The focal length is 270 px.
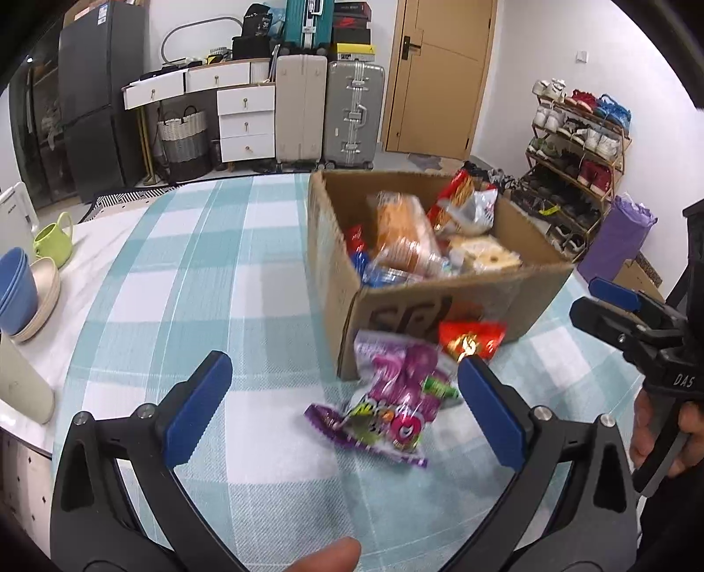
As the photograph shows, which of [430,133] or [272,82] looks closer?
[272,82]

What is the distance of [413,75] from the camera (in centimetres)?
170.6

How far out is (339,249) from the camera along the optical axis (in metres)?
0.161

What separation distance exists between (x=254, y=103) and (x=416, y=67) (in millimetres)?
1349

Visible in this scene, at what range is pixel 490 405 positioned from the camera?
0.075 metres

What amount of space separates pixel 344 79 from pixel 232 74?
0.652 metres

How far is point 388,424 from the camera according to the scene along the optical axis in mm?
144

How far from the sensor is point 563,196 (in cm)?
122.5

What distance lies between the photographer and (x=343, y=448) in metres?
0.159

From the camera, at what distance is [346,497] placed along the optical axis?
132mm

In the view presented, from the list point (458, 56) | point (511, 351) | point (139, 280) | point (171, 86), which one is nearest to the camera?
point (511, 351)

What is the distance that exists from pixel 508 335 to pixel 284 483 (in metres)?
0.227

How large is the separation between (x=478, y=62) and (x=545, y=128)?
3.630 feet

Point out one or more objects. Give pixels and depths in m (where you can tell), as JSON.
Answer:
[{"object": "cream flask", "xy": [22, 383]}, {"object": "purple candy bag", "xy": [387, 404], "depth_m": 0.146}, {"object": "red snack packet", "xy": [470, 338], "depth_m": 0.163}, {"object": "cardboard box", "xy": [461, 302], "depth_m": 0.153}, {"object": "green cup", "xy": [53, 241]}]

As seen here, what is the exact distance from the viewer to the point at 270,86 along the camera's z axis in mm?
1237

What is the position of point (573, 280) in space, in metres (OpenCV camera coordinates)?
(0.376, 0.008, 0.327)

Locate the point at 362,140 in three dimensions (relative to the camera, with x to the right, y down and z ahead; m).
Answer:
(0.114, -0.853, 1.564)
